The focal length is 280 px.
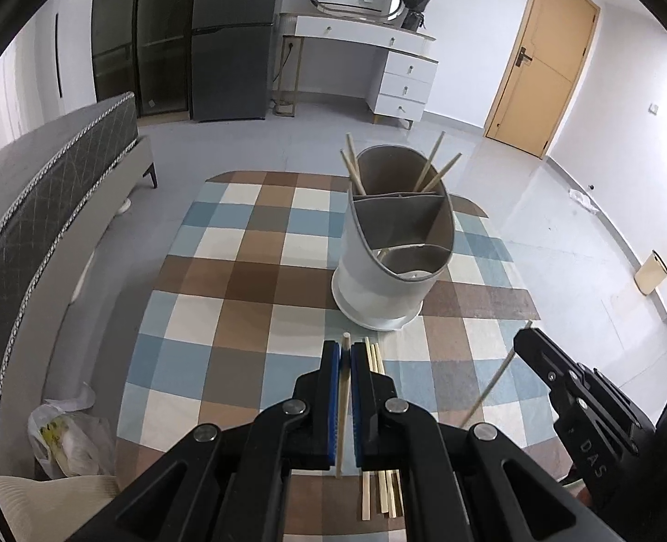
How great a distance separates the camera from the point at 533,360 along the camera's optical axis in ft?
0.440

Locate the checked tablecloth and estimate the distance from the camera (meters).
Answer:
(233, 262), 0.368 meters

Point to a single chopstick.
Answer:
[342, 410]

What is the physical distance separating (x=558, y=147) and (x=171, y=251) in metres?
3.472

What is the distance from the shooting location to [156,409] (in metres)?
0.227

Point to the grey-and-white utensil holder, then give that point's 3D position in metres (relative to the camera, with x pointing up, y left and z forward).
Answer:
(389, 254), at (0.015, -0.051, 0.256)

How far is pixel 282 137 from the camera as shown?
4.693 feet

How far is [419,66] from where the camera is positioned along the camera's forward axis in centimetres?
139.5

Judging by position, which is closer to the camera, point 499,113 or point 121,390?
point 121,390

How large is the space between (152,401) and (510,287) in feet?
1.753

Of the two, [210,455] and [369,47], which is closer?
[210,455]

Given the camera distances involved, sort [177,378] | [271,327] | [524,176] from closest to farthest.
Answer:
[177,378] → [271,327] → [524,176]

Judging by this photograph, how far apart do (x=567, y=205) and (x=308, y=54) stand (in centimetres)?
232.5

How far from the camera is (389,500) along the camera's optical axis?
20.0 centimetres

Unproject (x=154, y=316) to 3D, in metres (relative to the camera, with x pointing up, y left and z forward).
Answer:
(-0.054, 0.219, 0.295)

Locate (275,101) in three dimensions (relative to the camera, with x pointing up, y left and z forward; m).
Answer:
(1.248, 0.434, 1.805)

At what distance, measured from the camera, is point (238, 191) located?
0.475 metres

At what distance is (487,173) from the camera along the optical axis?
1594 millimetres

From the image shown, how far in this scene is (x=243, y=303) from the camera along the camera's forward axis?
0.329 meters

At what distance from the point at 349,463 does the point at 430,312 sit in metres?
0.217
